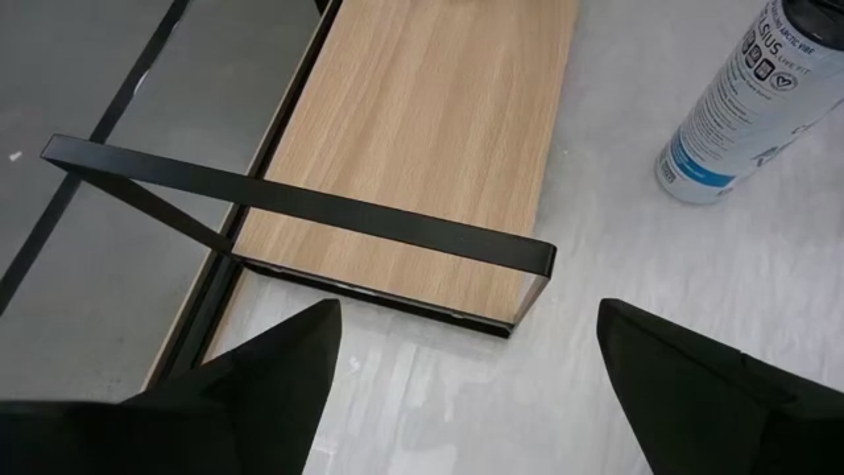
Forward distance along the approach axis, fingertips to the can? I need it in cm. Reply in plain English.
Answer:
Roughly 12.3 centimeters.
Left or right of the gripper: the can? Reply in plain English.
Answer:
The can? right.
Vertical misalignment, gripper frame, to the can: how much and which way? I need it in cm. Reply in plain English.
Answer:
Target offset 5.4 centimeters up.
